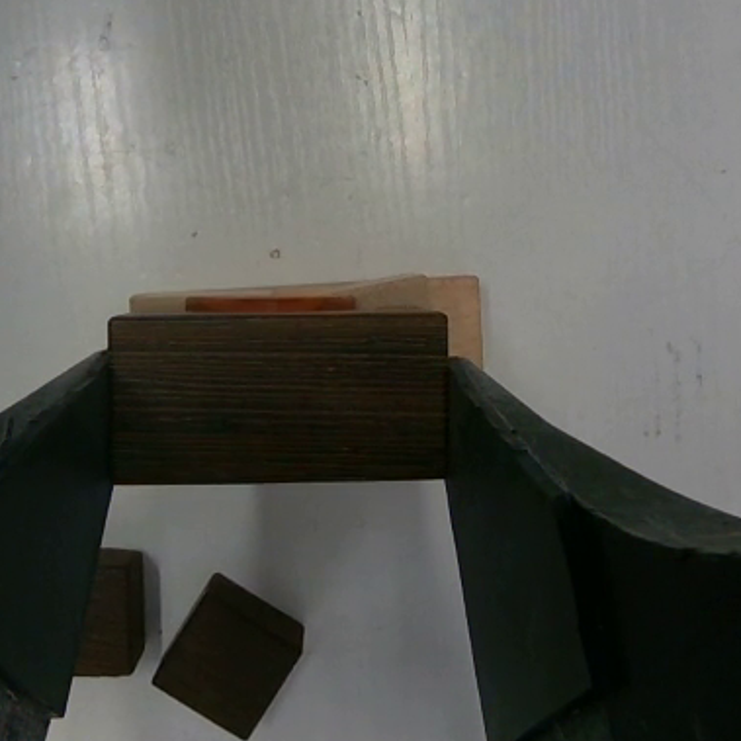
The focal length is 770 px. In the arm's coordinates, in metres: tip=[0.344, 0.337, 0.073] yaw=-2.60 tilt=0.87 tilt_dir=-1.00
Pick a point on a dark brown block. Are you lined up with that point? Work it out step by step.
Dark brown block: pixel (278, 392)
Spot straight below the gripper: (281, 373)
Gap right in the picture ≈ 0.001 m
Gap up in the picture ≈ -0.002 m
Picture right, in the arm's axes = (cos(yaw), sin(yaw)) = (cos(-2.60), sin(-2.60)) = (-0.857, -0.516)
Picture up, in the arm's axes = (-sin(yaw), cos(yaw)) = (0.516, -0.857)
Move = gap right × picture right + gap up × picture up = 0.001 × (-0.857, -0.516) + (-0.002) × (0.516, -0.857) = (-0.002, 0.001) m
Goal = tip + move = (0.344, 0.337) + (-0.002, 0.001) = (0.342, 0.338) m
Distance to move = √((-0.002)² + 0.001²) = 0.002 m
Lined up (within 0.02 m)? 0.002 < 0.02, so yes
